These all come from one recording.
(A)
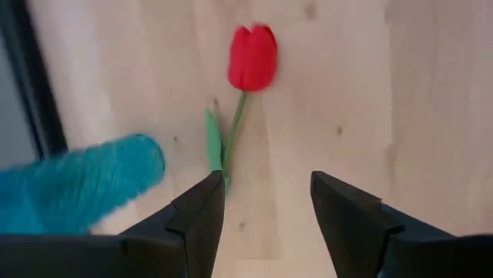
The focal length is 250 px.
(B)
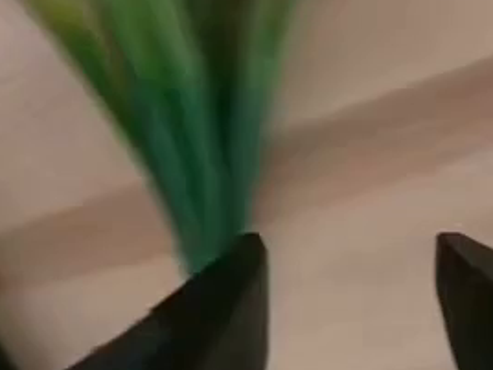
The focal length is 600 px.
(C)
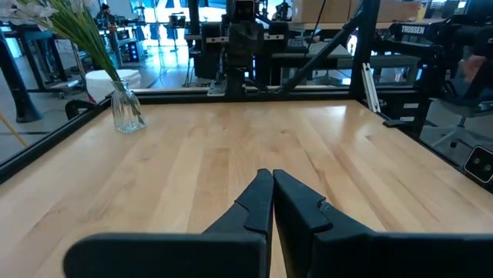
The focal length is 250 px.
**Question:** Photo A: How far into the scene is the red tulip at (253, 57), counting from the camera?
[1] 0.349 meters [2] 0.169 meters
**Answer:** 2

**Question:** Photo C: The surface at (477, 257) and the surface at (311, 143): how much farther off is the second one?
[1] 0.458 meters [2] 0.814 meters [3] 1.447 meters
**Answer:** 1

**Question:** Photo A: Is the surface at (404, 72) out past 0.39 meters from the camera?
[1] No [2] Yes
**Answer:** 1

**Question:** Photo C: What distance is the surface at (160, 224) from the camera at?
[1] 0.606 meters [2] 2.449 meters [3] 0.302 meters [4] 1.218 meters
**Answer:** 3

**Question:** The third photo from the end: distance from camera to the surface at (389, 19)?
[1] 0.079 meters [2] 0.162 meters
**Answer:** 2

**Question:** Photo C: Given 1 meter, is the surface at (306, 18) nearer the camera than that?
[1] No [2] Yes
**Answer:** 1

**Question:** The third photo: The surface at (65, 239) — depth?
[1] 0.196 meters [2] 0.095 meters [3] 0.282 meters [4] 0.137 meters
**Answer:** 3

